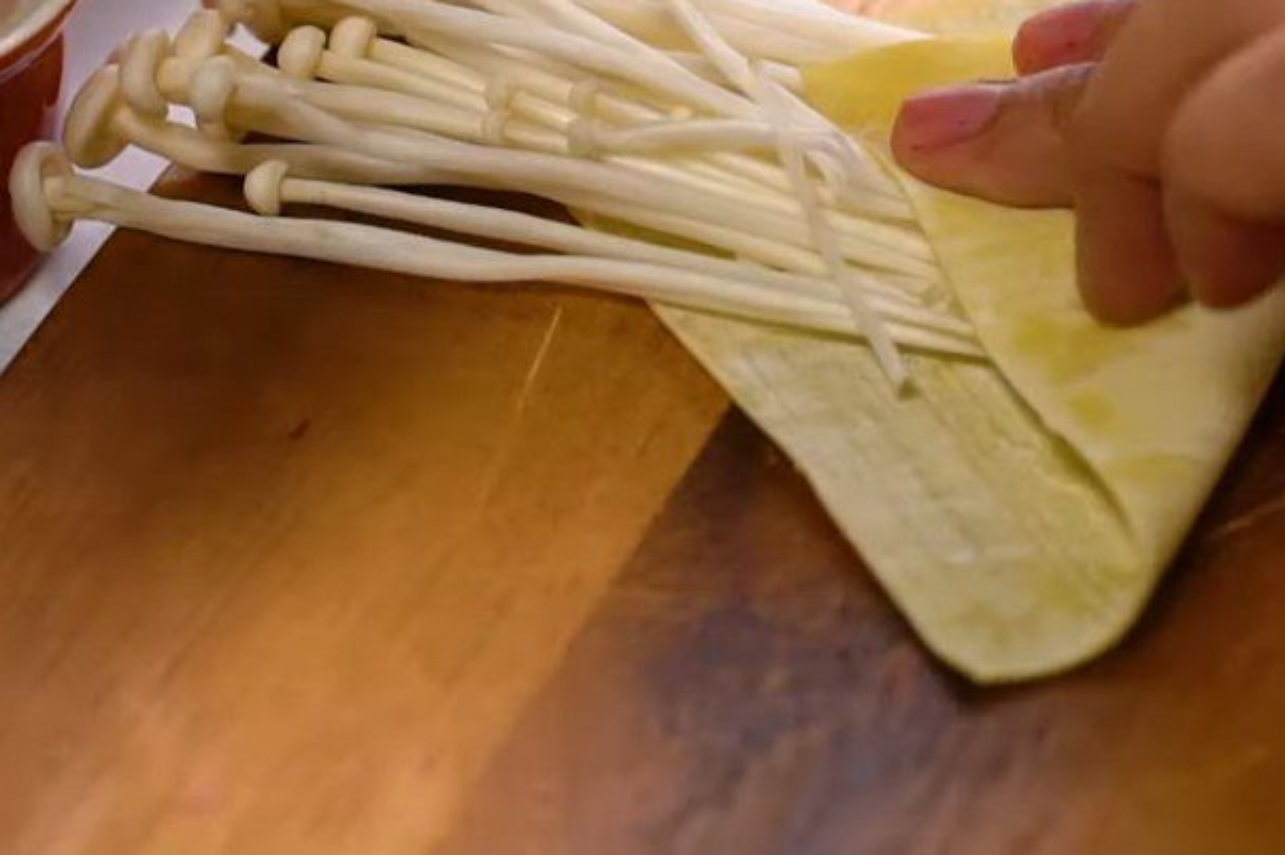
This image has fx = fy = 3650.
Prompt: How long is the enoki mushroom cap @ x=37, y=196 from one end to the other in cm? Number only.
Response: 1.2

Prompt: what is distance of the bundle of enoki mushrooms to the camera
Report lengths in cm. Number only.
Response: 39.2

